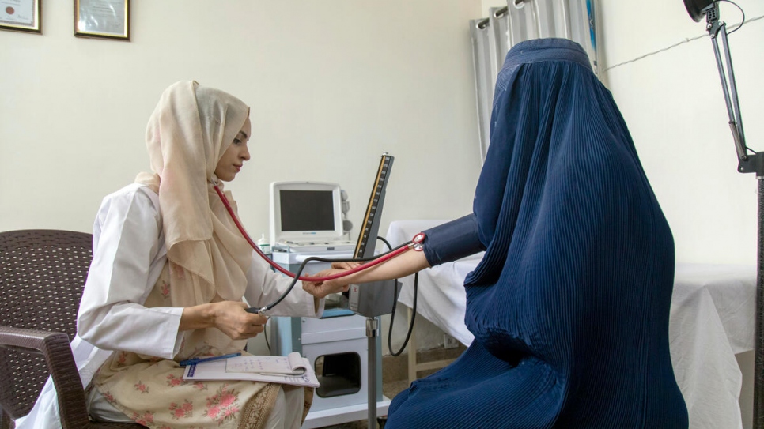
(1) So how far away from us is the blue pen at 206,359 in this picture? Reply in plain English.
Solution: Around 1.46 metres.
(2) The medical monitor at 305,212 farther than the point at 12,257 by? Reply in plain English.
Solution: 1.01 metres behind.
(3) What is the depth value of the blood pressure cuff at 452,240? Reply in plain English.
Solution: Depth: 1.31 metres.
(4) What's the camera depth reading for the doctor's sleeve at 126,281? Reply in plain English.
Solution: Approximately 1.33 metres.
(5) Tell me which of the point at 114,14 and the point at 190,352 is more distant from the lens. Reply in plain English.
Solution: The point at 114,14.
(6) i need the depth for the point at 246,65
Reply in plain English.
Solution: Roughly 2.83 metres.
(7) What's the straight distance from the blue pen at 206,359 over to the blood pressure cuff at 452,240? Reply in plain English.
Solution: They're about 0.63 metres apart.
